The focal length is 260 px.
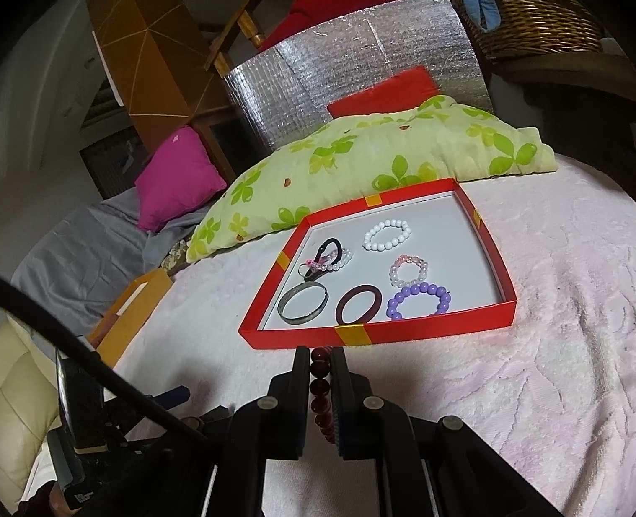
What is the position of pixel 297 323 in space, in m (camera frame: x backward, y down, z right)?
(-0.272, 0.071, -0.023)

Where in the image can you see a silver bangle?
[301, 310]

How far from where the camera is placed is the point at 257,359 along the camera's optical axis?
259 millimetres

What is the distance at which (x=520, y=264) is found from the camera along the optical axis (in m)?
0.208

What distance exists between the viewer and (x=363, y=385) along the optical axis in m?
0.087

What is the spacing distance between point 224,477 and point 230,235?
0.587 metres

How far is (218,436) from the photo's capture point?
61 millimetres

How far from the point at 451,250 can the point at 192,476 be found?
0.294 metres

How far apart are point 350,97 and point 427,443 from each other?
103.5 cm

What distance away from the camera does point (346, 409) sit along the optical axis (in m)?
0.071

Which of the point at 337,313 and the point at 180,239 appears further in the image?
the point at 180,239

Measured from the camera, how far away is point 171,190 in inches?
32.08

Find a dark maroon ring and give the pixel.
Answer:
(359,308)

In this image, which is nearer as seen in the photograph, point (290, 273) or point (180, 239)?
point (290, 273)

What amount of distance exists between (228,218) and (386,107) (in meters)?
0.664

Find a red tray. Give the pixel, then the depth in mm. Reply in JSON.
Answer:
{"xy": [420, 331], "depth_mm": 188}

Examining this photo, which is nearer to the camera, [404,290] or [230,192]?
[404,290]

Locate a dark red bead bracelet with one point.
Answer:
(320,399)

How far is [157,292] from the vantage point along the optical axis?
57.8 centimetres

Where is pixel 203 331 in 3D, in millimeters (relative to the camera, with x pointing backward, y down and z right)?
(-353, 107, -175)

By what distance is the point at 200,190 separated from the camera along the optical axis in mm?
834
